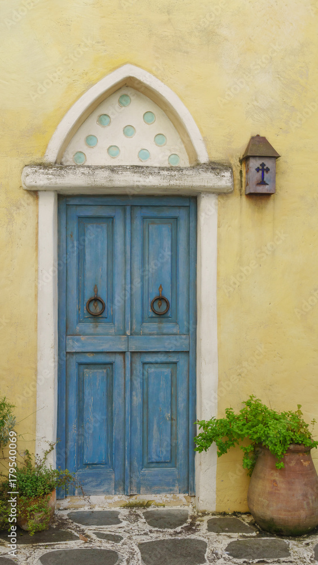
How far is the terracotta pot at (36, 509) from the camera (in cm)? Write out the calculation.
Edges: (55, 489), (21, 528)
Actual size ≈ 33.9 cm
Size in pixels = √((55 - 21)² + (528 - 489)²) = 52 px
Focal length ≈ 480 px
Distance from the camera = focal length × actual size / size in pixels = 480 × 33.9 / 52 = 312.9 cm
